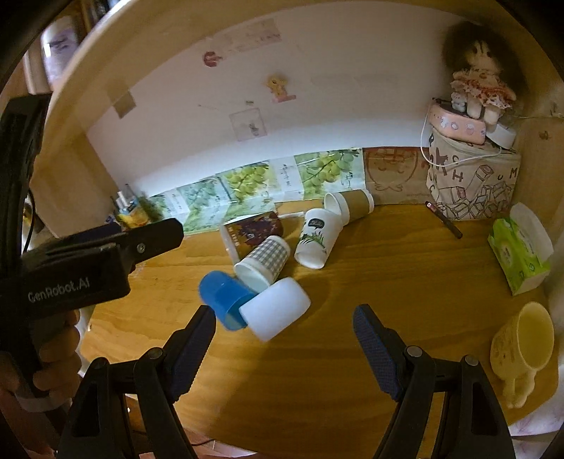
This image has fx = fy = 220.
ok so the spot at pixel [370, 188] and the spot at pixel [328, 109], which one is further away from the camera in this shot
The farther one is the spot at pixel [370, 188].
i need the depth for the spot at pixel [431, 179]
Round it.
Somewhere near 16 in.
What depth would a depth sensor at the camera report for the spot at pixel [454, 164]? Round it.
11 in from the camera.
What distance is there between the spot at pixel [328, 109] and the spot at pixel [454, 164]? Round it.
approx 11 in
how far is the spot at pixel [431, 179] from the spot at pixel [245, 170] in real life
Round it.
It comes to 18 in.
